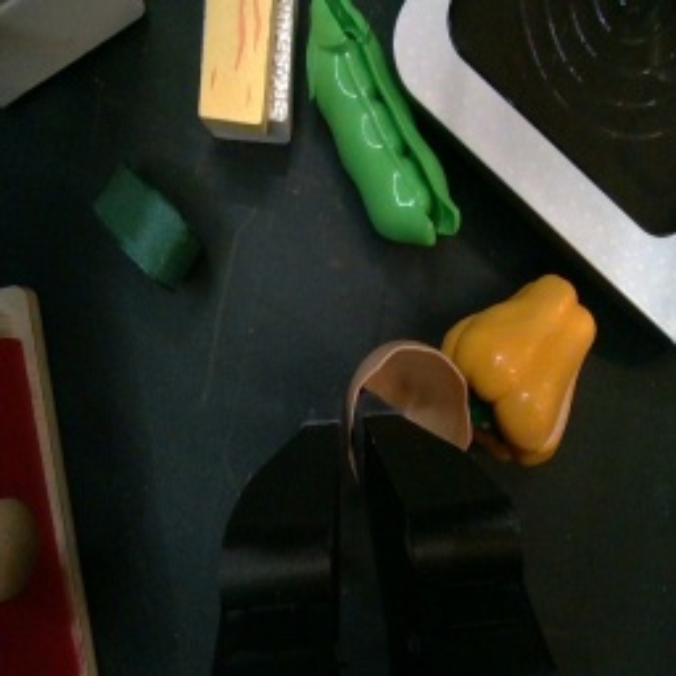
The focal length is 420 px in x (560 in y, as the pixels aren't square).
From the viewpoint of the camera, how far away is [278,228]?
0.626 feet

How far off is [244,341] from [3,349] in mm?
103

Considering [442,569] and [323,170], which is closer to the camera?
[442,569]

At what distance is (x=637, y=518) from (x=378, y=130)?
175 mm

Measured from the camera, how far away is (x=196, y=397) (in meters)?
0.19

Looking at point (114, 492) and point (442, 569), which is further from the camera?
point (114, 492)

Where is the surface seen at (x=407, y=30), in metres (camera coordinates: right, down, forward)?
(0.026, -0.089, 0.157)

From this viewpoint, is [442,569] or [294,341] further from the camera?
[294,341]

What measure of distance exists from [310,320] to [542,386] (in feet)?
0.32

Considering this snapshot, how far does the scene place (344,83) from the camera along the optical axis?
164mm

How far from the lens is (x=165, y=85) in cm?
19.0

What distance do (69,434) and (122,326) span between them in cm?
4.6

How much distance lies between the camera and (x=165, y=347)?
0.627 feet

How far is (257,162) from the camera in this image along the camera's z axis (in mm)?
190

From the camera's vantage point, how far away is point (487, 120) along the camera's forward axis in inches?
6.18

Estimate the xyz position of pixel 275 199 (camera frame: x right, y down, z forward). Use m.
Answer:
(-0.029, -0.049, 0.191)

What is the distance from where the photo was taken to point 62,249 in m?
0.19

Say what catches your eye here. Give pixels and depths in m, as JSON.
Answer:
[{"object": "wooden block", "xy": [252, 59], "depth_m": 0.162}, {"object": "orange squash", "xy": [521, 357], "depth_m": 0.148}, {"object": "green pea pod", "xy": [368, 133], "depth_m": 0.164}]
